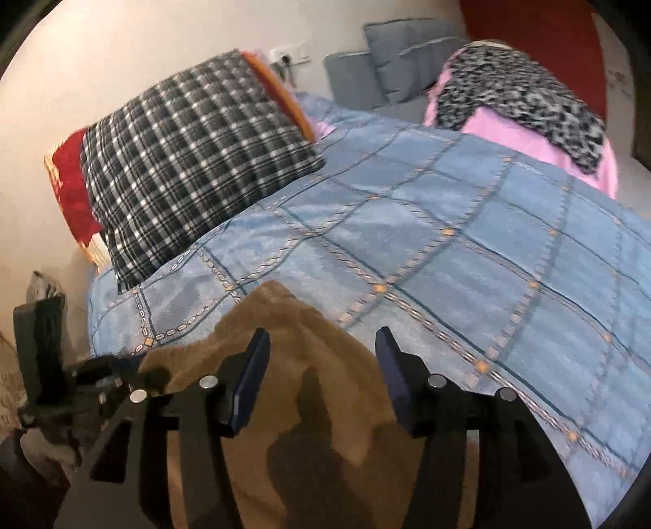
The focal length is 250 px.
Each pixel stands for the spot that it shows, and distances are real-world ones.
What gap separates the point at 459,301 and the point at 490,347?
60 mm

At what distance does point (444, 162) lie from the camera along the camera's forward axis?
0.400 m

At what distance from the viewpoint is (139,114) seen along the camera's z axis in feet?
0.949

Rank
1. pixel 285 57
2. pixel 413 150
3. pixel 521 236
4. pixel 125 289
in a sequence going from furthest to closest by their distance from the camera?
pixel 285 57, pixel 413 150, pixel 125 289, pixel 521 236

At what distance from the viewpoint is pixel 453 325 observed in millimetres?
210

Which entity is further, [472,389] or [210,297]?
[210,297]

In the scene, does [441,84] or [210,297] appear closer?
[210,297]

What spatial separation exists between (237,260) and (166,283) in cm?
11.9

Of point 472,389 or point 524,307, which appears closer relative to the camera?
point 472,389

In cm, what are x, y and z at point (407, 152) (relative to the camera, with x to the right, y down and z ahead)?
(17.3, -23.8, 45.4)

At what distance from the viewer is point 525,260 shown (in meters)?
0.236

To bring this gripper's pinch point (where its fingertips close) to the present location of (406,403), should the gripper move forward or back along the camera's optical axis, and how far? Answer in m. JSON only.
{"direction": "back", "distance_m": 0.059}

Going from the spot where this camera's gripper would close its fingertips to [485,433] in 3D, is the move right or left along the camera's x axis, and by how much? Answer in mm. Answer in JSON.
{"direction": "right", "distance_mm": 51}

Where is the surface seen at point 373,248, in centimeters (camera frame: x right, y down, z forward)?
(6.2, -2.6, 30.0)

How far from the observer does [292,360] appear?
0.584 feet

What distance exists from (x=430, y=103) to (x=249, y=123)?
899 mm

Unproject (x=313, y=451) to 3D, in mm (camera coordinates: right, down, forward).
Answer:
(-6, 116, 129)

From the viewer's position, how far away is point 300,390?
0.160 m

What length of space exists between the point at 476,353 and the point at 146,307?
39.1 centimetres

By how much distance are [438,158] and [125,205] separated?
22.36 inches

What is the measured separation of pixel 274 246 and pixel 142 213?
0.236 meters

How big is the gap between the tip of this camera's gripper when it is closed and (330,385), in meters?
0.054

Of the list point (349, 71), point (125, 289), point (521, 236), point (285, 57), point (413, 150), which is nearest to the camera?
point (521, 236)

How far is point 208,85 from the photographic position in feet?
1.146

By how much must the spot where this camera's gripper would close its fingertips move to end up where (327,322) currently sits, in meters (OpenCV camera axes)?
(0.003, 0.007, 0.073)

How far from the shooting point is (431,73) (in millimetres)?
948

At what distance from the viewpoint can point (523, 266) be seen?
0.760ft
